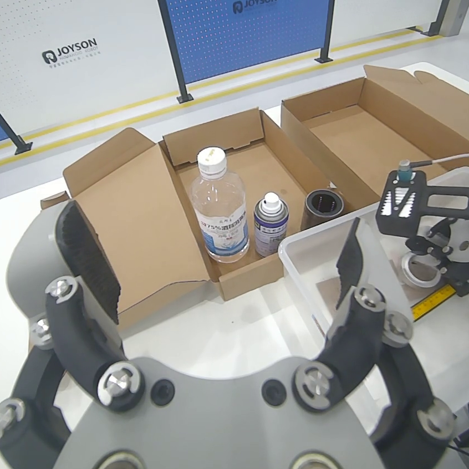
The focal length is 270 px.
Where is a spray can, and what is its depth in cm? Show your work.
Pixel: (271, 224)
Opposite edges: (254, 224), (287, 224)
Span in pixels = 287 - 254 = 33 px
Physical span: about 4.2 cm
Depth = focal length * physical span / span in pixels = 270 * 4.2 / 33 = 34.4 cm
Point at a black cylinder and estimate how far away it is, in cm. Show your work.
Pixel: (320, 208)
Opposite edges: (302, 213), (341, 198)
Span in pixels = sqrt((341 - 302)^2 + (213 - 198)^2) = 42 px
Physical span: about 5.7 cm
Depth = focal length * physical span / span in pixels = 270 * 5.7 / 42 = 36.6 cm
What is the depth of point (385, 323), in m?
0.079
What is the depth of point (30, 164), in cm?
204.4
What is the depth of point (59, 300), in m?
0.080
